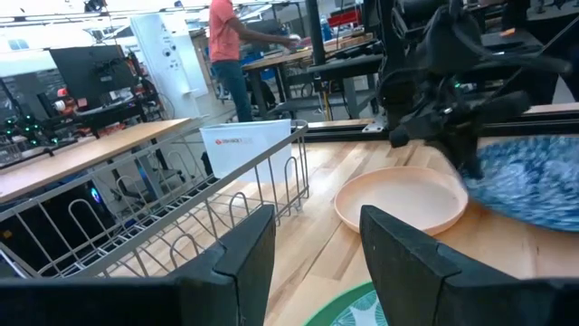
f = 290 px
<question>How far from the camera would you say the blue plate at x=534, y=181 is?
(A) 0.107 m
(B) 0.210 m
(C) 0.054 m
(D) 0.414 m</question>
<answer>D</answer>
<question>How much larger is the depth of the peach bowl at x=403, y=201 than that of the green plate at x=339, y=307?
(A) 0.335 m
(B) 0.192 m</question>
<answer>B</answer>
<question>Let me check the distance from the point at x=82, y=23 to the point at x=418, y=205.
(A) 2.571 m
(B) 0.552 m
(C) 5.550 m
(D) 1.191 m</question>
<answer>C</answer>
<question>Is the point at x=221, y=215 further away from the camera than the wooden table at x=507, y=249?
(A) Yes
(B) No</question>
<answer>A</answer>
